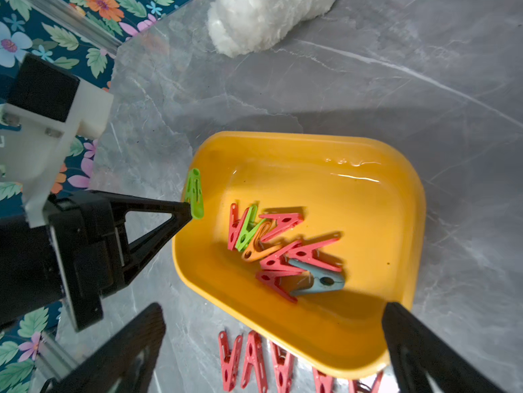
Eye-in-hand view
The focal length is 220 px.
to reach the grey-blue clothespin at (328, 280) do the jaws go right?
Yes
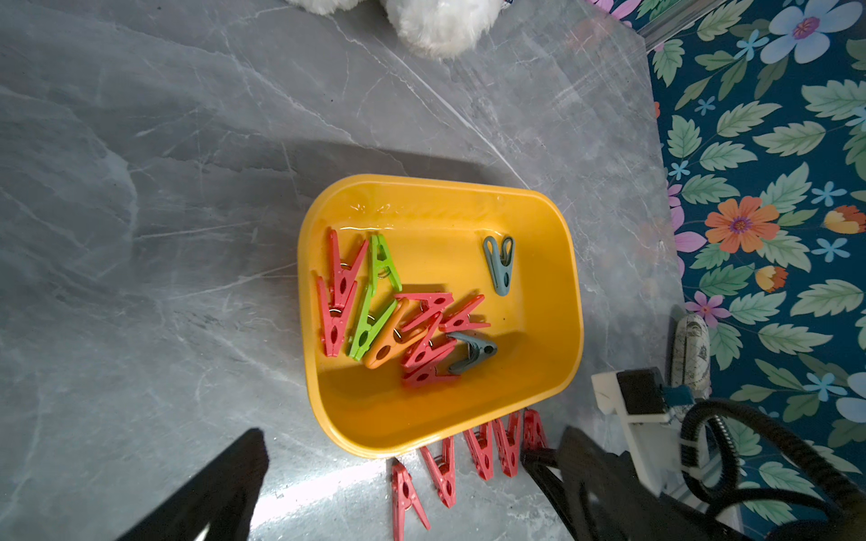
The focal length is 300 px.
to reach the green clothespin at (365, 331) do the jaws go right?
No
